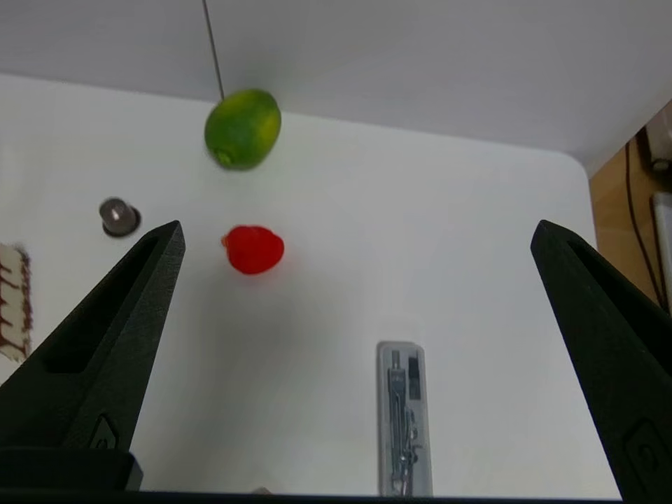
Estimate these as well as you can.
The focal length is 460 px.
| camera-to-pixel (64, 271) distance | 0.40 metres. |
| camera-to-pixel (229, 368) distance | 0.37 metres. |
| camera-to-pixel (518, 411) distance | 0.38 metres. |
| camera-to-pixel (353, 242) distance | 0.44 metres. |
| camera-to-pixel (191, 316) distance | 0.39 metres. |
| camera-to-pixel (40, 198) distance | 0.43 metres. |
